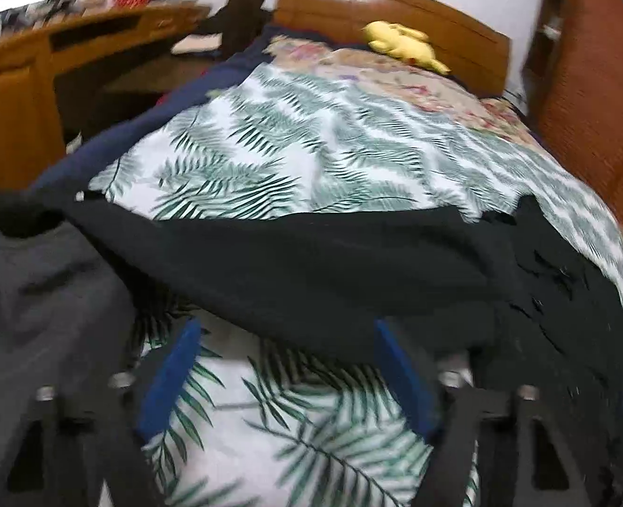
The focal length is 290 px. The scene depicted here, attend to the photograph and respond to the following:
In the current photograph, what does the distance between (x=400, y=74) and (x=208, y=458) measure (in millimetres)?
1411

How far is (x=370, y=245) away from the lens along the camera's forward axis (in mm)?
216

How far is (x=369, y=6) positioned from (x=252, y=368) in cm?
175.4

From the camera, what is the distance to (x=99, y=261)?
0.421 ft

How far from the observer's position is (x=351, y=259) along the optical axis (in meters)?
0.196

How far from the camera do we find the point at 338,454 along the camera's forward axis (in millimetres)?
143

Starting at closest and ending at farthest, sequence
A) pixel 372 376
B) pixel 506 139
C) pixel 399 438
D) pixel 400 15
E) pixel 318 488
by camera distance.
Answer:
pixel 318 488 < pixel 399 438 < pixel 372 376 < pixel 506 139 < pixel 400 15

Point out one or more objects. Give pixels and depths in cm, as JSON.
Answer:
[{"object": "outstretched black sleeve", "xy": [291, 266], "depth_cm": 18.5}]

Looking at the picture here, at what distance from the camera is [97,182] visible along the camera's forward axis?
0.253 meters

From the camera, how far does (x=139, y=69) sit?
0.874 metres

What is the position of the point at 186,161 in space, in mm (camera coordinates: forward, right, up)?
(316, -151, 112)

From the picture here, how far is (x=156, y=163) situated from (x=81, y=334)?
0.259 meters

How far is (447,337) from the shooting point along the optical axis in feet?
0.577

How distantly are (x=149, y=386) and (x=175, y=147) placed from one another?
0.344 metres

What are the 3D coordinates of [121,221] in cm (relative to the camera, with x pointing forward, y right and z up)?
(13.9, -10.8, 1.8)

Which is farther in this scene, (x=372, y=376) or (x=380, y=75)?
(x=380, y=75)

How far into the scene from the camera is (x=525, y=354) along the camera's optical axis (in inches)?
7.17

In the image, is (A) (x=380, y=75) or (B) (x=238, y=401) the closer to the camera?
(B) (x=238, y=401)
